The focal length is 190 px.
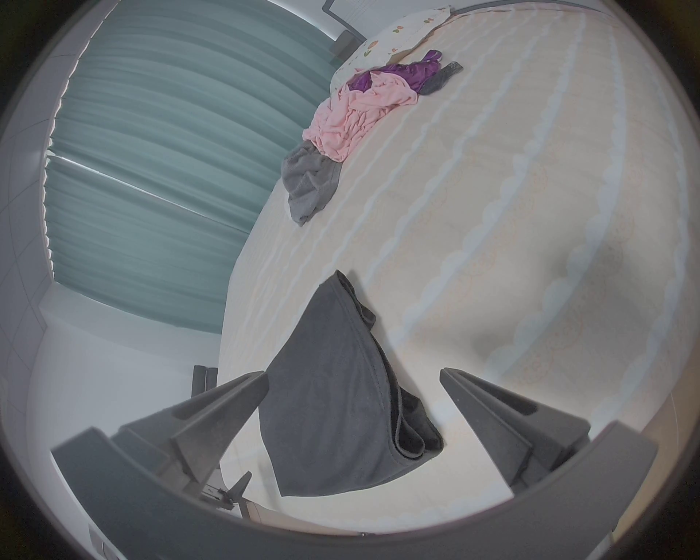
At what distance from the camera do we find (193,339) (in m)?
1.933

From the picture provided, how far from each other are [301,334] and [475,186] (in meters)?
0.270

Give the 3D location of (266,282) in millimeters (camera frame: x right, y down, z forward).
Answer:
(-239, 6, 513)

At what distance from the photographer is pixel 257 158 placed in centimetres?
119.0

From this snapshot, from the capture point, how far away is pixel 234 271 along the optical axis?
4.254ft

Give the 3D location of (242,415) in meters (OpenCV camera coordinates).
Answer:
(-0.047, 0.058, 0.064)

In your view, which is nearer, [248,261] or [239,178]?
[248,261]

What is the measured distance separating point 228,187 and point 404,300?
1654 millimetres

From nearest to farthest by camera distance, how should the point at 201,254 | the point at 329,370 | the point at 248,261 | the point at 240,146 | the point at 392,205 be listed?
the point at 329,370 < the point at 392,205 < the point at 248,261 < the point at 240,146 < the point at 201,254

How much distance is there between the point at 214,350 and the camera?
204.5 cm

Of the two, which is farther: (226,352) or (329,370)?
(226,352)

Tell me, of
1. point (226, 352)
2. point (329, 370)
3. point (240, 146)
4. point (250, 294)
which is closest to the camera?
point (329, 370)

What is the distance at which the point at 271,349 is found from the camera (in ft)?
1.184

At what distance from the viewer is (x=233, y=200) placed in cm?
132.3

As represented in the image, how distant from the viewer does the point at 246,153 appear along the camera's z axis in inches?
44.61

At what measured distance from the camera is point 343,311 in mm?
210

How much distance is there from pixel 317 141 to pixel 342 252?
298 millimetres

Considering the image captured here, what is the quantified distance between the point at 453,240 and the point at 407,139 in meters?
0.199

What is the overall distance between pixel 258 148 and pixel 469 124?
1.512 meters

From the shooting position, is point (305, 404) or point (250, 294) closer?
point (305, 404)

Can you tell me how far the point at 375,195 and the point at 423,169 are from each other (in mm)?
76

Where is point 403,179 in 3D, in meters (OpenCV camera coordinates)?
(0.068, -0.129, 0.220)

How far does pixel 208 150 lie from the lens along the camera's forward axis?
1.001 m
